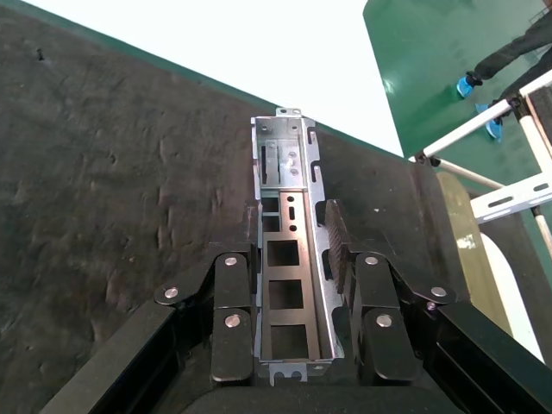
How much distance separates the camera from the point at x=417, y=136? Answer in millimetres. 2207 mm
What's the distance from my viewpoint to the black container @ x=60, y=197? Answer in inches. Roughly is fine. 6 in
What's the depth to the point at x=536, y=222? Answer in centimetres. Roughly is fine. 141 cm
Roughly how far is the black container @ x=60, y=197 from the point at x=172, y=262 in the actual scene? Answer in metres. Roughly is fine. 0.05 m
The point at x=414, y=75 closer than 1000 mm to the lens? nope
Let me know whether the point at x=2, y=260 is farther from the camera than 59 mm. yep
